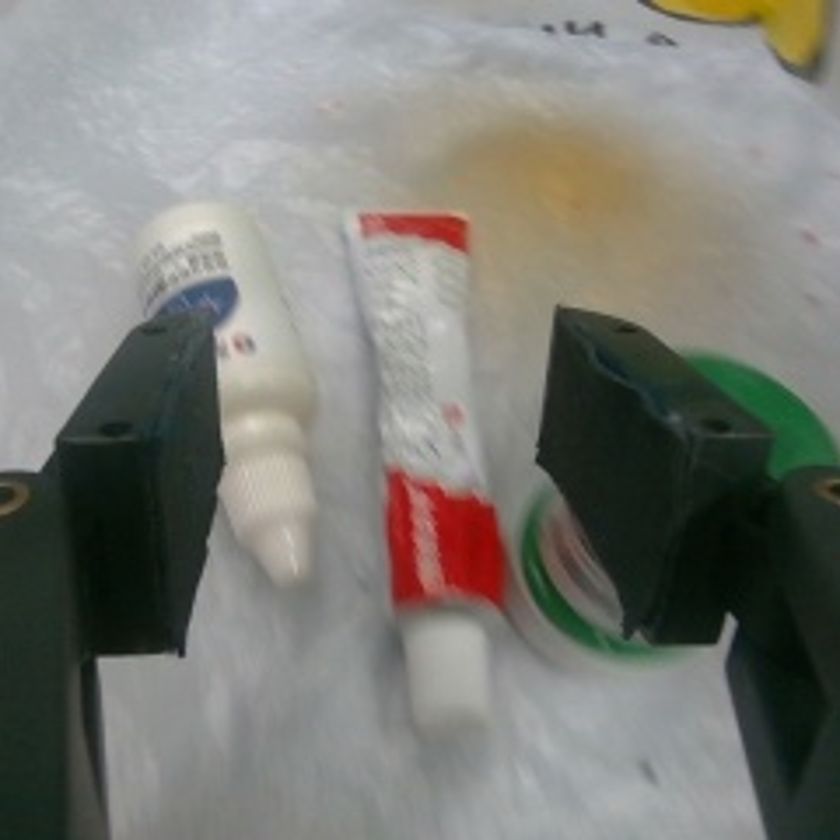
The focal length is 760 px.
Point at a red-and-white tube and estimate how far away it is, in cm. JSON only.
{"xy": [411, 267], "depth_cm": 18.7}
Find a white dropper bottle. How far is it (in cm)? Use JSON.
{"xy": [204, 271], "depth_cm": 16.6}
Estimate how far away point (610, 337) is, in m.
0.101
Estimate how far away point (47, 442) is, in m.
0.157
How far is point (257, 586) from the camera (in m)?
0.147
